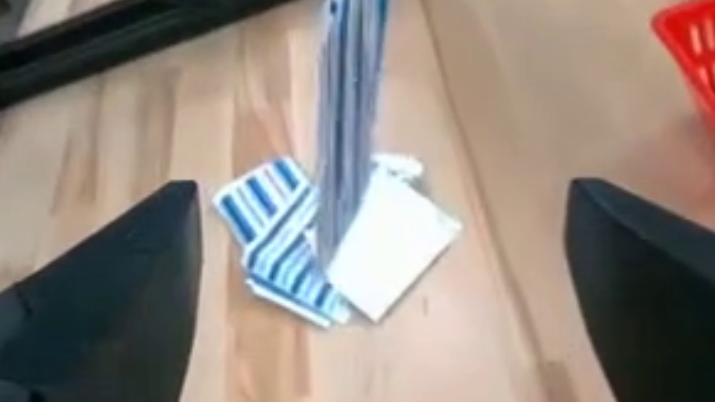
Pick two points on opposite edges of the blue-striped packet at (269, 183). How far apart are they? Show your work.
True span ≈ 5.2 cm
Endpoints: (227, 225), (292, 161)
Span in pixels = sqrt((292 - 227)^2 + (225 - 161)^2) = 91 px
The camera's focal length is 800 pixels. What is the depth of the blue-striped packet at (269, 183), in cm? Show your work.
Depth = focal length * true span / span in pixels = 800 * 5.2 / 91 = 45.7 cm
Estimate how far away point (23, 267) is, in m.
0.503
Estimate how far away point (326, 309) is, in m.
0.386
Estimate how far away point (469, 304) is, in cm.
36.2
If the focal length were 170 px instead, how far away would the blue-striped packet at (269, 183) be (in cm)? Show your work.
Depth = focal length * true span / span in pixels = 170 * 5.2 / 91 = 9.7 cm
